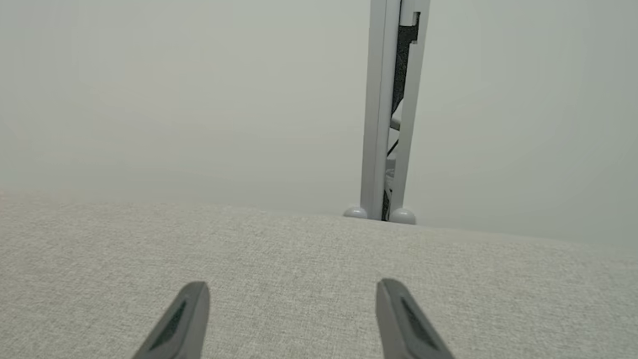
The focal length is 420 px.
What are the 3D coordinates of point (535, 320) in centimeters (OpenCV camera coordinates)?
(12.1, 7.8, 22.8)

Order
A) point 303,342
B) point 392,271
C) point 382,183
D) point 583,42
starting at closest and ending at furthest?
point 303,342, point 392,271, point 583,42, point 382,183

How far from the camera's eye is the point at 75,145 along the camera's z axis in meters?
0.707

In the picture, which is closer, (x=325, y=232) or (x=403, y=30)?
(x=325, y=232)

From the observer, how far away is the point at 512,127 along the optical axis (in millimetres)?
575

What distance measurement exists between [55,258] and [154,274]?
0.083 m

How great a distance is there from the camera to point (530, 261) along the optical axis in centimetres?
29.7

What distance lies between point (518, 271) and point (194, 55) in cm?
51.6

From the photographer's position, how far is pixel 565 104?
55.4 cm

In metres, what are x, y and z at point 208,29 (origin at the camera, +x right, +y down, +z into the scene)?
(-0.153, -0.203, 0.600)

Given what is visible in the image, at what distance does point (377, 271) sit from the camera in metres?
0.273

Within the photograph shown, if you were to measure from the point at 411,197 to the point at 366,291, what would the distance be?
0.411m

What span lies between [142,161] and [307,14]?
13.89 inches

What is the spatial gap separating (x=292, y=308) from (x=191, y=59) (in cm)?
49.0

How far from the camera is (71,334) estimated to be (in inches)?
7.98

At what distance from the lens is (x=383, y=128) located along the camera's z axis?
0.612 metres

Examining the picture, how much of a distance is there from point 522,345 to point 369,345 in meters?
0.079

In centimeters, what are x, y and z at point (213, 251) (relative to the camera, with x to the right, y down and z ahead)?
(-7.7, 5.1, 29.0)

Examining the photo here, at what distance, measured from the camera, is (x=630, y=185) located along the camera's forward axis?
0.568 metres

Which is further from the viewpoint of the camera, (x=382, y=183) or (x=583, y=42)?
(x=382, y=183)

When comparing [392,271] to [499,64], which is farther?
[499,64]

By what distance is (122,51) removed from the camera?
2.073 feet

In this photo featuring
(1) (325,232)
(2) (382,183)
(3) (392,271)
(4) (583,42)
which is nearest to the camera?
(3) (392,271)
